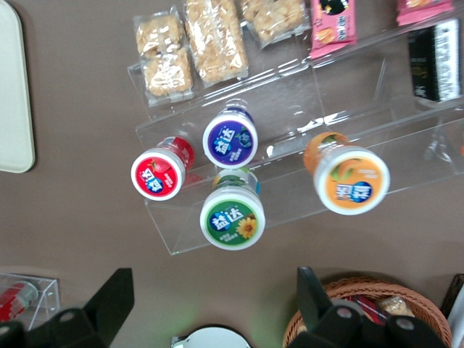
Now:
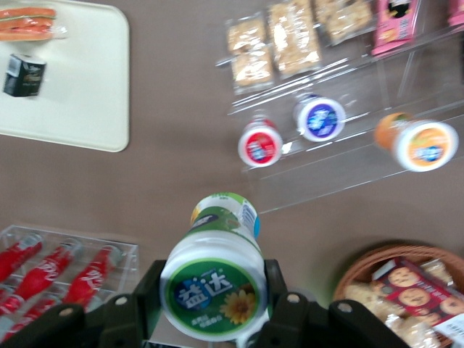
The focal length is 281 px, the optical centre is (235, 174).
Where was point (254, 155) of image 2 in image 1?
[149, 186]
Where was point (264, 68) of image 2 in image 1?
[179, 74]
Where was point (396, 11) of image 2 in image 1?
[330, 7]
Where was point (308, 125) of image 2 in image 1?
[213, 148]
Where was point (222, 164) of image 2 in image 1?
hidden
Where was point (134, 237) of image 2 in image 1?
[54, 270]
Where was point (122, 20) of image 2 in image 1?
[12, 14]
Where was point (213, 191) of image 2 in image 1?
[140, 217]
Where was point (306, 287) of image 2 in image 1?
[255, 325]
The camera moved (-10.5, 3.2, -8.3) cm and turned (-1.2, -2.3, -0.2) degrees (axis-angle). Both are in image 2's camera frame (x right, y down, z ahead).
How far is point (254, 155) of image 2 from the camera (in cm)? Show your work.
In image 1: (149, 186)
Lens distortion: small
Without the rotation = (149, 186) rotated by (1.2, 2.3, 0.2) degrees = (161, 180)
Shift in x = 161 - 254 = -93 px
Pixels from centre = 161 - 235 = -74 px
Depth = (focal length · move right - pixels from centre · move ahead) / shift = (281 · (-10.5) - (-74) · (-8.3)) / (-93) = (-2950.5 - 614.2) / (-93) = -3564.7 / (-93) = 38.3 cm
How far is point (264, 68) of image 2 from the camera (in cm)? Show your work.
In image 1: (179, 74)
Lens distortion: small
Without the rotation = (179, 74) rotated by (1.2, 2.3, 0.2) degrees = (191, 68)
Shift in x = 191 - 264 = -73 px
Pixels from centre = 191 - 235 = -44 px
Depth = (focal length · move right - pixels from centre · move ahead) / shift = (281 · (-10.5) - (-44) · (-8.3)) / (-73) = (-2950.5 - 365.2) / (-73) = -3315.7 / (-73) = 45.4 cm
